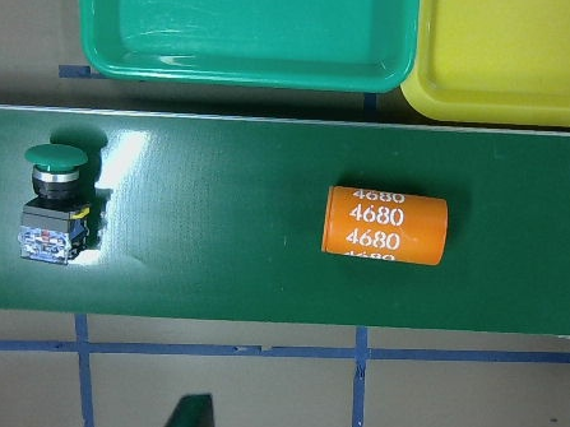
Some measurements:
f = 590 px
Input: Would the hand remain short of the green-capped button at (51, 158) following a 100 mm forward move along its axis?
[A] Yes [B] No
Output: A
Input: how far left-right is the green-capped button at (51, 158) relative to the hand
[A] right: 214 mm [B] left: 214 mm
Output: B
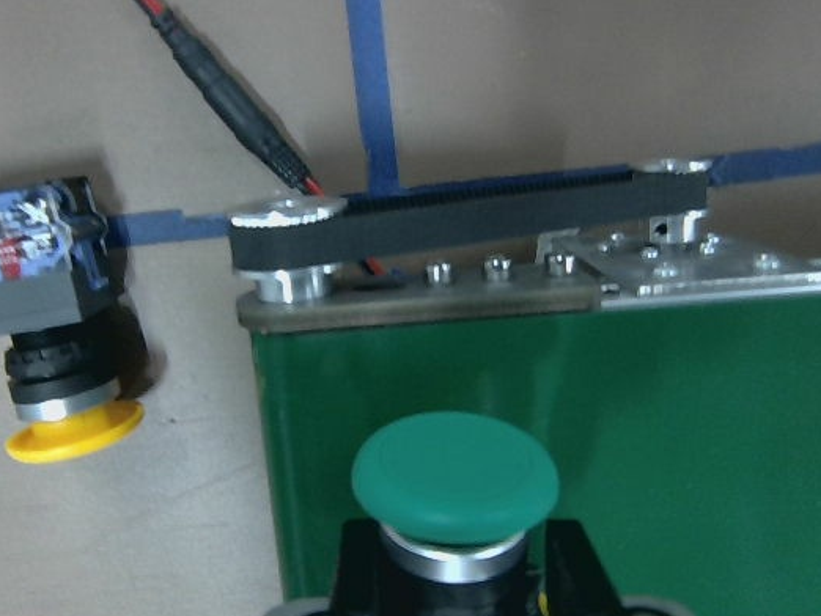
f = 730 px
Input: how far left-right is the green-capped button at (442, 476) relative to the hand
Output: Left: 5 mm.
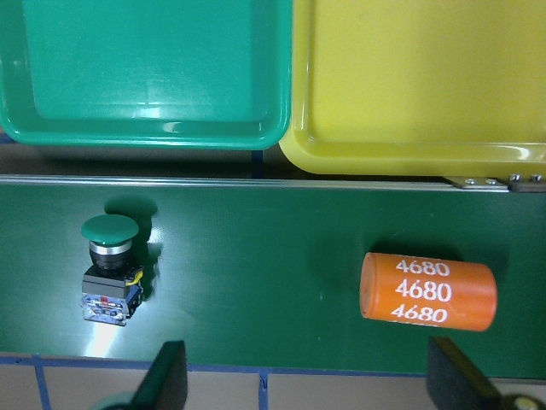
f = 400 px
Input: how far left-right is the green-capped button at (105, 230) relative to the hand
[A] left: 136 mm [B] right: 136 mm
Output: A
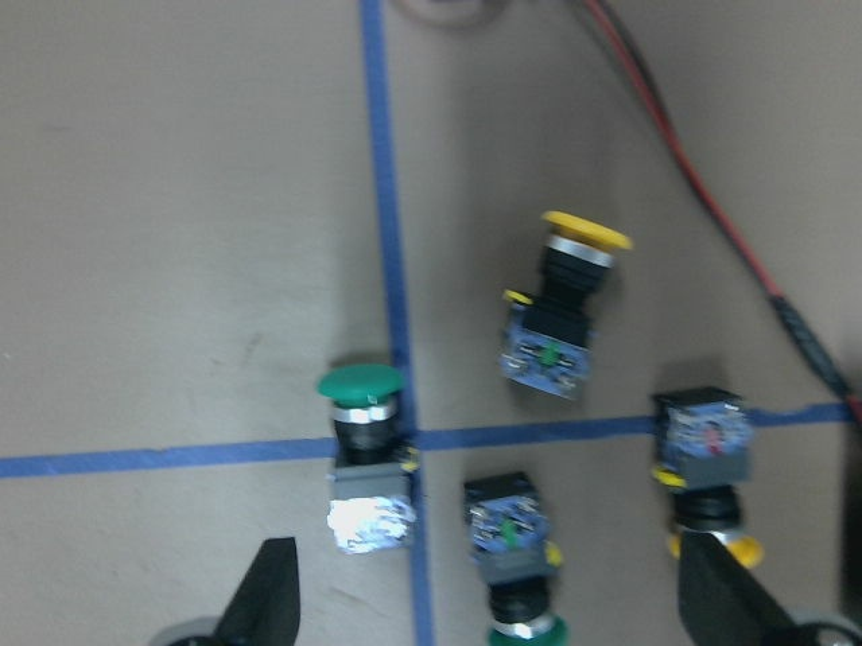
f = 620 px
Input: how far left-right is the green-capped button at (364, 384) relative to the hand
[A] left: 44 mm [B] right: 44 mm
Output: A
